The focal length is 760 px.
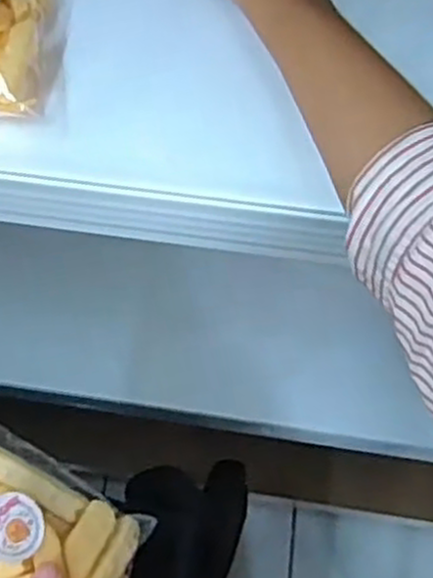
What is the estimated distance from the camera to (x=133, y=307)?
0.846 metres

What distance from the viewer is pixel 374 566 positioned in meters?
1.271

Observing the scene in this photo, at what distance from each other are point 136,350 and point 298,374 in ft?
0.567

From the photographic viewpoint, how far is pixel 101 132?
0.383 m

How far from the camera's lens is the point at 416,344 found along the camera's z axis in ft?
1.046

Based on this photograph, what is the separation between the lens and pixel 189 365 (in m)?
0.826

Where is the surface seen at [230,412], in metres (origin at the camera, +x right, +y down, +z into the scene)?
(0.011, 0.122, 0.804)

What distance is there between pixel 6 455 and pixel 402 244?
0.669 feet

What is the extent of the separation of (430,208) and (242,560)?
1050 mm

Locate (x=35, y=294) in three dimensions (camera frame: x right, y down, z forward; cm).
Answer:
(-20.0, 0.6, 83.2)

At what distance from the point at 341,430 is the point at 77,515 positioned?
1.444 feet

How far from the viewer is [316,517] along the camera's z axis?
1.292 meters

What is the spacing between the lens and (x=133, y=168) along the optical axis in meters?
0.378

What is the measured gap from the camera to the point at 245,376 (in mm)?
811

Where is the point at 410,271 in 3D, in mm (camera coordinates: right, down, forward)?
(75, -8, 310)

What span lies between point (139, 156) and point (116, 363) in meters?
0.474

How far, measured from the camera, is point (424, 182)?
0.309 m

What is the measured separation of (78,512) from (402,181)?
8.48 inches
